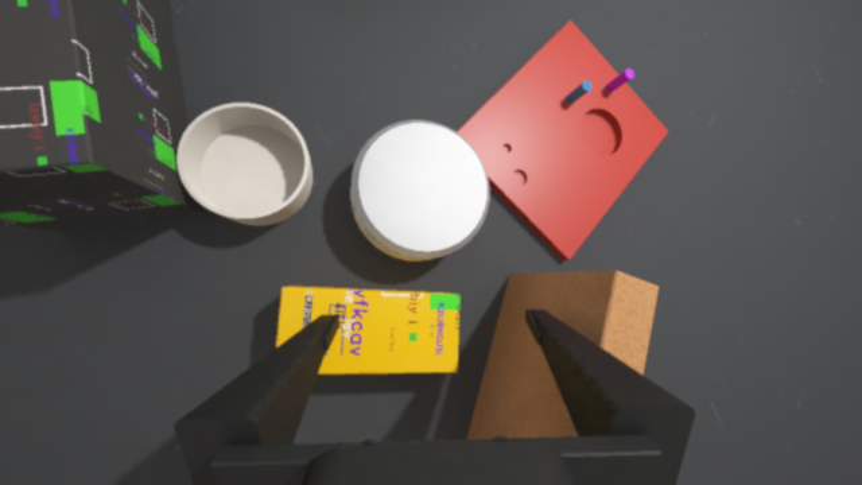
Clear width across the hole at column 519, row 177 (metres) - 0.012 metres
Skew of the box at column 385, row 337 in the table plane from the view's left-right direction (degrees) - 3 degrees
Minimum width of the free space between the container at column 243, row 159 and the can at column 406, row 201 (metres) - 0.024 metres
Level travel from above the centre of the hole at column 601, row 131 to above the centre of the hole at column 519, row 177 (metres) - 0.084 metres
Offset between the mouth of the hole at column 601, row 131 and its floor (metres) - 0.007 metres
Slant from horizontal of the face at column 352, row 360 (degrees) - 0 degrees
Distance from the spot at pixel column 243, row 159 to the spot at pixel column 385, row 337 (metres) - 0.136 metres
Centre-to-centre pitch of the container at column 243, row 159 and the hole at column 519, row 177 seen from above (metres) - 0.175 metres
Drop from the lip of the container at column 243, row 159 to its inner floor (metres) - 0.023 metres
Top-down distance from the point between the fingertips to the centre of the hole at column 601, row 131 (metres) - 0.202 metres
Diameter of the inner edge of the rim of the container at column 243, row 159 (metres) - 0.060 metres
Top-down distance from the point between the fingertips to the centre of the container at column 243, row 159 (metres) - 0.128 metres
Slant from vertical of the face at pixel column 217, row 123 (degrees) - 1 degree
